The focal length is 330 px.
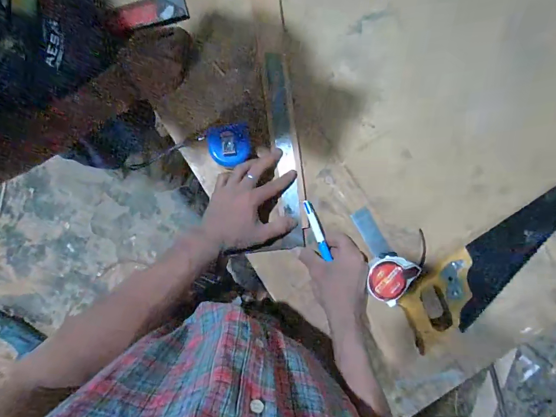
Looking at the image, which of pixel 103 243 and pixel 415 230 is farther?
pixel 103 243

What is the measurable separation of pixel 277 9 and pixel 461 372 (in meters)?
0.633

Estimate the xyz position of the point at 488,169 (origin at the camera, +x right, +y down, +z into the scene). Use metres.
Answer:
(0.334, -0.062, 0.530)

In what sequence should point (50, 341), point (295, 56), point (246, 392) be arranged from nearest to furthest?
1. point (246, 392)
2. point (295, 56)
3. point (50, 341)

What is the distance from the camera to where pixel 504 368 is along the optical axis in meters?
1.310

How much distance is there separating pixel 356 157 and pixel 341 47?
0.178 metres

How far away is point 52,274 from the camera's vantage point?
4.467ft

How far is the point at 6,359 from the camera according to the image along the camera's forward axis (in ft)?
4.148

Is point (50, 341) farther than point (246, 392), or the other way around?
point (50, 341)

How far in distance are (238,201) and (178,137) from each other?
0.148m

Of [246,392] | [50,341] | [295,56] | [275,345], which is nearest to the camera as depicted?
[246,392]

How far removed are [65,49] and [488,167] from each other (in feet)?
2.079

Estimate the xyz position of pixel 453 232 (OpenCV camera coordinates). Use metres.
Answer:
(0.273, 0.038, 0.521)

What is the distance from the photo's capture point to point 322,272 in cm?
46.9

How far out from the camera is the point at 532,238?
0.517m

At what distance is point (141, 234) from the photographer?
1.365 m

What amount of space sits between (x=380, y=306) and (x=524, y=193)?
0.931 feet

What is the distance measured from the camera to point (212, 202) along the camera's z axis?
1.693 feet

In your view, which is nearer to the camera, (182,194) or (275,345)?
(275,345)

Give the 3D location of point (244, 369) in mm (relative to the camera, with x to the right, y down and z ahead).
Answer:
(-28, 132, 275)

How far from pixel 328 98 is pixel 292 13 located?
0.479 feet

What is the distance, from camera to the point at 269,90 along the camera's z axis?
0.524 m

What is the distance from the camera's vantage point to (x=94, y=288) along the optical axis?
136.5cm
